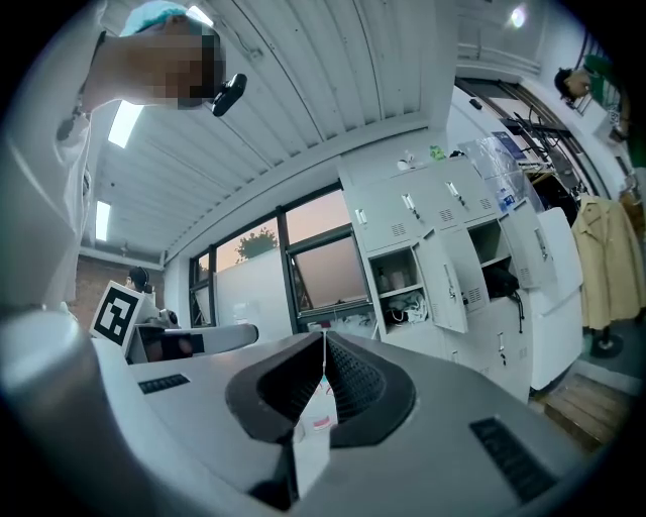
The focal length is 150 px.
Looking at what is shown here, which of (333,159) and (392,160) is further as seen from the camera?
(333,159)

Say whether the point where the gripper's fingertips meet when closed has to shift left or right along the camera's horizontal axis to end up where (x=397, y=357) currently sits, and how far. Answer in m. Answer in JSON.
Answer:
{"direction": "right", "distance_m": 0.044}

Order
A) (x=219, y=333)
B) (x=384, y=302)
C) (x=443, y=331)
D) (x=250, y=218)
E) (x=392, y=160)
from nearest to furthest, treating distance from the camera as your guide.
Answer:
(x=219, y=333) → (x=443, y=331) → (x=384, y=302) → (x=392, y=160) → (x=250, y=218)

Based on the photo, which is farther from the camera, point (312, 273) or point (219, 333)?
point (312, 273)

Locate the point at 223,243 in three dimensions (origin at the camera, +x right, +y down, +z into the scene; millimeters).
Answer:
(-1838, -261, 2508)

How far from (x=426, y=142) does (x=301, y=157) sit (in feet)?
4.74

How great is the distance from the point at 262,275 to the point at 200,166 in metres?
1.60

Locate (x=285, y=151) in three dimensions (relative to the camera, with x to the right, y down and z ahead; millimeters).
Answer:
(-460, -1263, 1578)

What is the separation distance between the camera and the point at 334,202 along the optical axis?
6.058ft

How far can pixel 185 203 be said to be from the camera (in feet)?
5.83

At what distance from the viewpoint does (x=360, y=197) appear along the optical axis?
901 millimetres

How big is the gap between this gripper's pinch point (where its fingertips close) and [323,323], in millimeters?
1723

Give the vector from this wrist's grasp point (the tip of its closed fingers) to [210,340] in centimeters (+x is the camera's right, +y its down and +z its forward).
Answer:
(-10.4, 2.8, 1.2)

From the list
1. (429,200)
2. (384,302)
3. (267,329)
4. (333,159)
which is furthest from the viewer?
(267,329)

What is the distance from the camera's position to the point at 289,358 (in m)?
0.07

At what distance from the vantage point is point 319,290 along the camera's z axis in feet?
5.71

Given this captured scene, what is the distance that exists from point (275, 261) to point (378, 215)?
1481mm

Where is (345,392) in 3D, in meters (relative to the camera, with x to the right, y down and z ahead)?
(0.013, 0.083, 0.076)

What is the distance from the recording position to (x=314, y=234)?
185.7 centimetres

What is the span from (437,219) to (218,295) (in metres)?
3.00

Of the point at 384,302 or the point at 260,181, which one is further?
the point at 260,181

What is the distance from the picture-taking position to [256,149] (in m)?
1.46

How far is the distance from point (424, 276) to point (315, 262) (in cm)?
126.1

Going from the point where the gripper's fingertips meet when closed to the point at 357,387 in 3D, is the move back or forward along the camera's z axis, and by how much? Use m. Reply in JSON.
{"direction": "back", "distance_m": 0.040}

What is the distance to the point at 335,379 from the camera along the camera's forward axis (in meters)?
0.09

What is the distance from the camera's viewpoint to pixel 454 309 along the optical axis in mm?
457

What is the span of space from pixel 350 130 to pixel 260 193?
1345 mm
